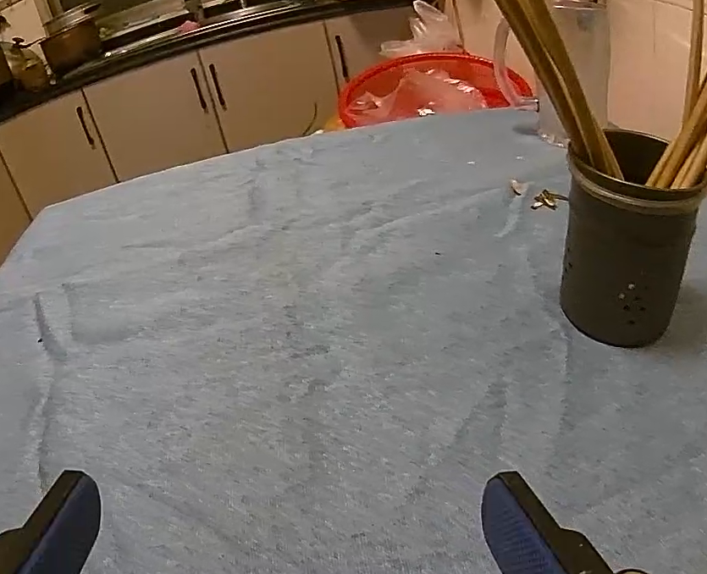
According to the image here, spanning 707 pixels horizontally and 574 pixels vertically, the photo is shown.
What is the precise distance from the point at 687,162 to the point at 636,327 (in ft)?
0.31

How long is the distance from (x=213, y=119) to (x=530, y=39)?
1381 mm

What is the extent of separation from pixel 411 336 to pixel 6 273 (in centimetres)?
41.0

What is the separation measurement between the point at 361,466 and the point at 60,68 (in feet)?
6.15

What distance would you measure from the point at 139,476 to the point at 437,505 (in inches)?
5.77

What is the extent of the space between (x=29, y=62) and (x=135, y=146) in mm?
518

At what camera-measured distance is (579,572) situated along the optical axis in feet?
0.24

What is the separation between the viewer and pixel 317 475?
0.23 meters

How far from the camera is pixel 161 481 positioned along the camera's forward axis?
0.751ft

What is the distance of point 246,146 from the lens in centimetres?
151.9

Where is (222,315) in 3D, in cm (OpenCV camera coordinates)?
(-8.6, 1.8, 33.4)

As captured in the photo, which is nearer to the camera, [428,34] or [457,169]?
[457,169]

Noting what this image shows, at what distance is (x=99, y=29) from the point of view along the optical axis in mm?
1726

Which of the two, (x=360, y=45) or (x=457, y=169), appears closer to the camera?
(x=457, y=169)

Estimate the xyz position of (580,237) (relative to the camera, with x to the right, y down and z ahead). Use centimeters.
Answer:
(12.2, -2.8, 25.9)

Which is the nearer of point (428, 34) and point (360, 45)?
point (428, 34)

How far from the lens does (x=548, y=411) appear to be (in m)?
0.24

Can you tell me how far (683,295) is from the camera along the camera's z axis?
0.29m

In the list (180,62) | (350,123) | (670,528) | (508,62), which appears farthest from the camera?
(180,62)

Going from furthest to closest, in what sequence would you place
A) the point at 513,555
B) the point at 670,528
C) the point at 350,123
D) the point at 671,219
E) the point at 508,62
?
the point at 508,62, the point at 350,123, the point at 671,219, the point at 670,528, the point at 513,555

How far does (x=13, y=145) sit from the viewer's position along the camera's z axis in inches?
52.95

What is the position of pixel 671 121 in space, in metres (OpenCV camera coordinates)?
(0.419, -0.221, 0.561)

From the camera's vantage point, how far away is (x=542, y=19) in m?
0.20
